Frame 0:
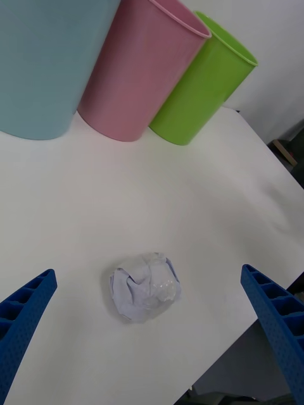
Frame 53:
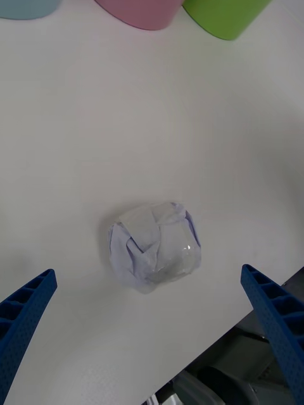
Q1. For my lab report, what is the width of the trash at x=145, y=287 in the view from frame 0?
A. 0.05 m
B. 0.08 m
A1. B.

